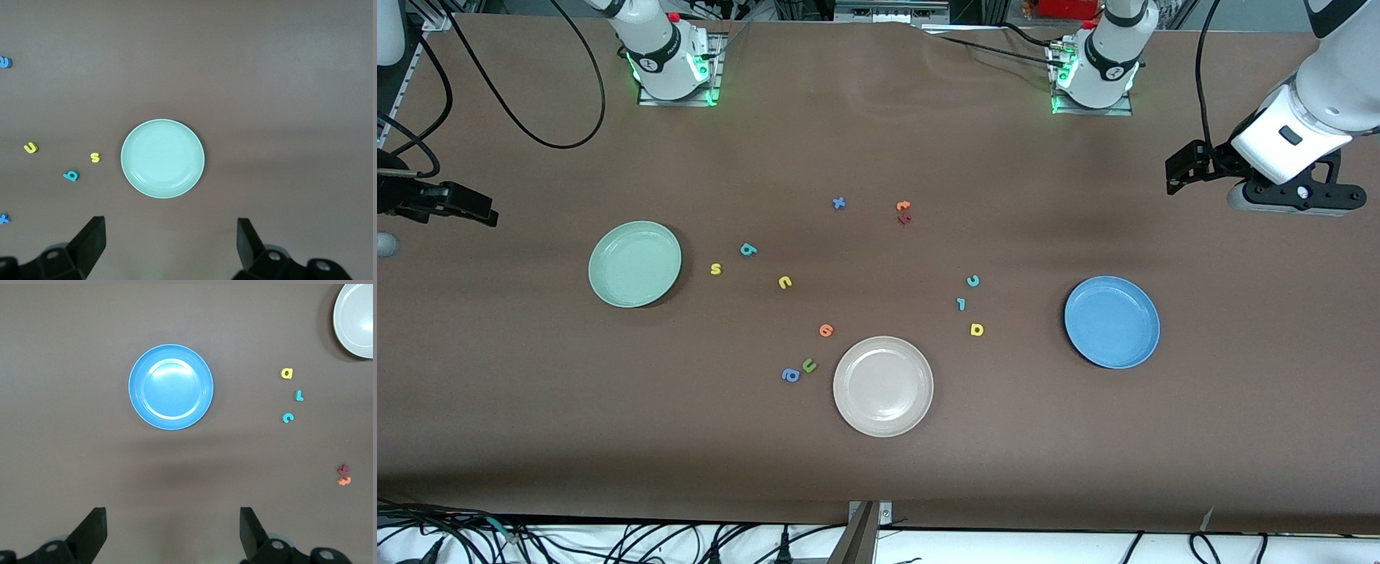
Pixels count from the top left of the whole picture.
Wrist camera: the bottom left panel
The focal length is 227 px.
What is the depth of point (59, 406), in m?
0.553
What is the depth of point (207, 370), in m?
0.517
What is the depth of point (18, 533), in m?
0.610
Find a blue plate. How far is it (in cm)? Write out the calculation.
Location: (171, 387)
Endpoints: (171, 344), (171, 430)
Span in pixels = 430 - 344 = 86 px
Actual span ≈ 19.8 cm
Depth = focal length × actual span / span in pixels = 227 × 19.8 / 86 = 52.3 cm
